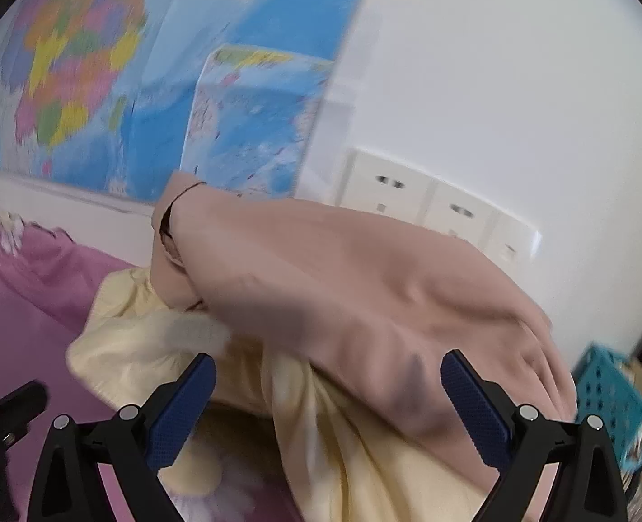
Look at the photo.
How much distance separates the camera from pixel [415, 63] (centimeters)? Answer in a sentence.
The camera sees pixel [415, 63] at a depth of 25.6 cm.

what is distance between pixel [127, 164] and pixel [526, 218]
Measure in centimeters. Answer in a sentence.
The estimated distance from pixel [526, 218] to pixel [127, 164] is 55.6 cm.

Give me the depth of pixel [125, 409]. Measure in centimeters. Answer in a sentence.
The distance between the lens and pixel [125, 409] is 5.9 cm.

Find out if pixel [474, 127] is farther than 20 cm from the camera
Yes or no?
Yes

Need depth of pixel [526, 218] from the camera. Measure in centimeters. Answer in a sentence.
The distance between the lens and pixel [526, 218] is 31.6 cm.

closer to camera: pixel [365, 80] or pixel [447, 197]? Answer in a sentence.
Checking pixel [365, 80] against pixel [447, 197], the one with less depth is pixel [365, 80].

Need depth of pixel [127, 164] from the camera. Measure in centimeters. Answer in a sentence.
In this image, the depth of pixel [127, 164] is roughly 29.5 cm.

